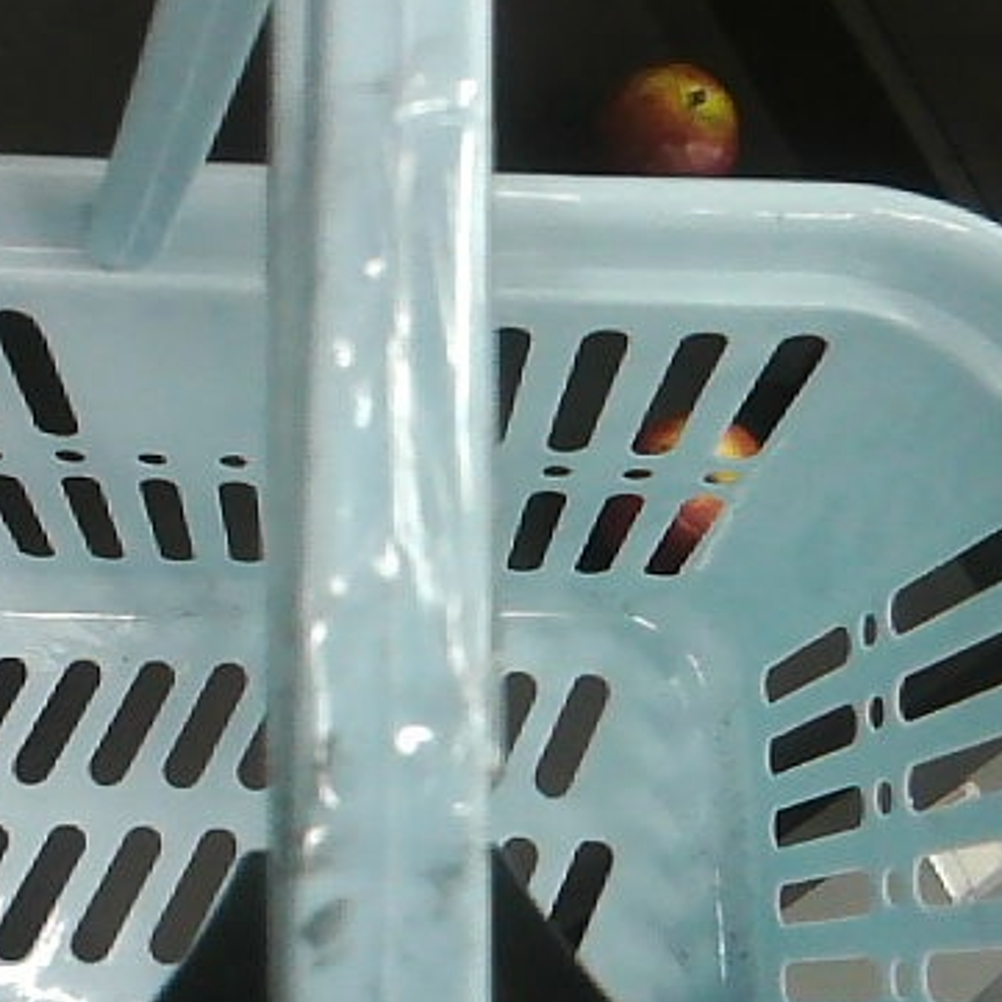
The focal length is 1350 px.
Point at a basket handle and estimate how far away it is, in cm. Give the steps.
Location: (190, 65)
Edges: (129, 104), (211, 137)
Size in the image = sqrt((211 - 129)^2 + (137 - 104)^2) = 88 px
Real size ≈ 1.1 cm
Depth = focal length * real size / size in the image = 1350 * 1.1 / 88 = 16.9 cm
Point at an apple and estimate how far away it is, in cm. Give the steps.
Location: (670, 120)
Edges: (603, 119), (736, 119)
Size in the image = 736 - 603 = 133 px
Real size ≈ 7.1 cm
Depth = focal length * real size / size in the image = 1350 * 7.1 / 133 = 72.1 cm
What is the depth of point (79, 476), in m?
0.283
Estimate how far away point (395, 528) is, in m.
0.087
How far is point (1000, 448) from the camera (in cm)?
21.9
